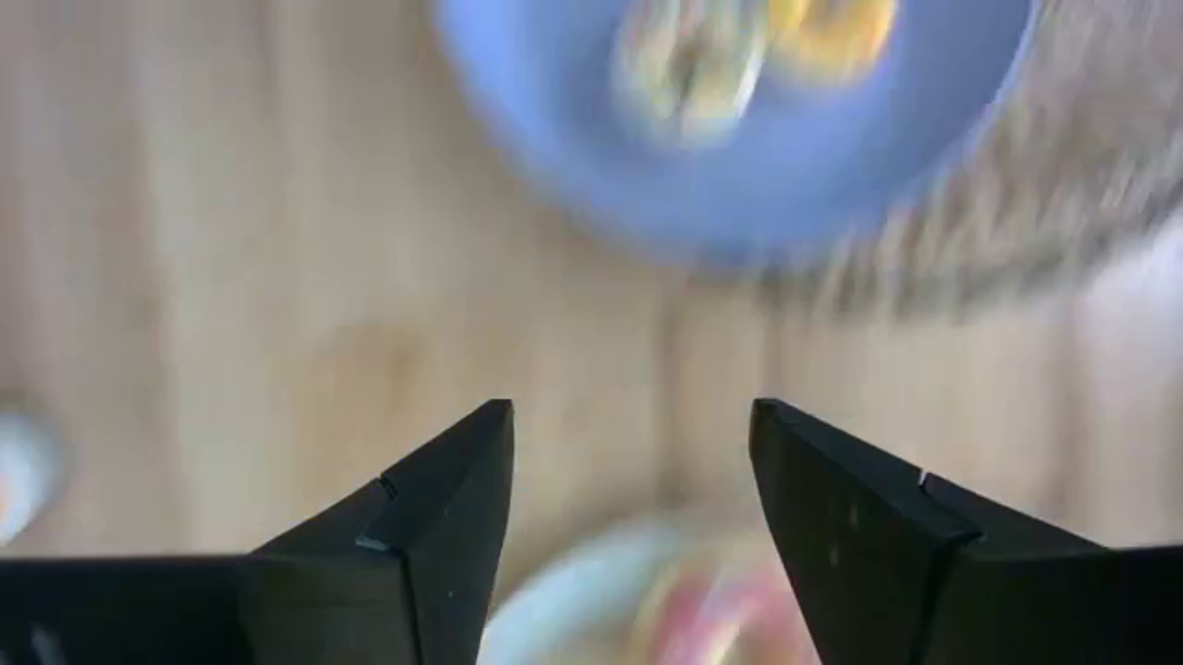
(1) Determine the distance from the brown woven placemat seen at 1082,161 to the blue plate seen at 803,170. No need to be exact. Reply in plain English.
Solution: It's about 116 mm.
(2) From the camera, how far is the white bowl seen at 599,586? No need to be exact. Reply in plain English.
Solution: The camera is 217 mm from the white bowl seen at 599,586.
